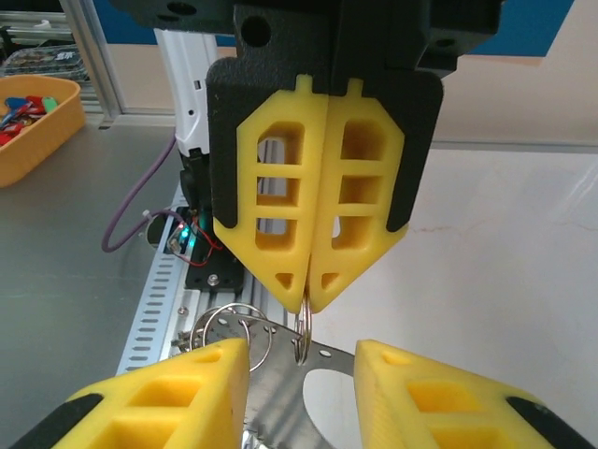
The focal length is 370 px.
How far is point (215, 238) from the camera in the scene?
1.519ft

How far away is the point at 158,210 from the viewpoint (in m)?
0.530

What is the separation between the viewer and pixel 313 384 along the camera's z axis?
1.212ft

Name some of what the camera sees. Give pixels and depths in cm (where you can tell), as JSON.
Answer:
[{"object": "keyring", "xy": [301, 329]}, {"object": "table", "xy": [505, 243], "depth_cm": 50.9}, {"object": "grey bench", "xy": [84, 281], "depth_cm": 44.3}, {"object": "orange bin", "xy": [45, 131], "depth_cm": 57.5}]

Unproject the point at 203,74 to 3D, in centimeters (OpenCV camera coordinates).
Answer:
(-8.9, -14.2, 34.6)

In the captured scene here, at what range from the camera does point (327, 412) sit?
35.3 cm

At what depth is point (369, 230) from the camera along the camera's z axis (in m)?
0.096

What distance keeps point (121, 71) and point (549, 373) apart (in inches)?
30.74

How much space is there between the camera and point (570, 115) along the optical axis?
0.731 metres

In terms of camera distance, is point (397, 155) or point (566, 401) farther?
point (566, 401)

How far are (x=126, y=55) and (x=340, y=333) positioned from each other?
23.28 inches

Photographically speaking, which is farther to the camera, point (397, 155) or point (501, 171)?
point (501, 171)

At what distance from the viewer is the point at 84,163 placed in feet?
1.950

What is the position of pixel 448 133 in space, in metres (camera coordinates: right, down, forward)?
(0.315, -0.189, 0.758)

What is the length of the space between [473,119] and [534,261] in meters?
0.363

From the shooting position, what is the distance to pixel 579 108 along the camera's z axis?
720 mm

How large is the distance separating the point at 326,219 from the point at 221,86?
3.9 cm

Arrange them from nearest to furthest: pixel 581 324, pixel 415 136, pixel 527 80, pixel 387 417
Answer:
pixel 387 417 < pixel 415 136 < pixel 581 324 < pixel 527 80
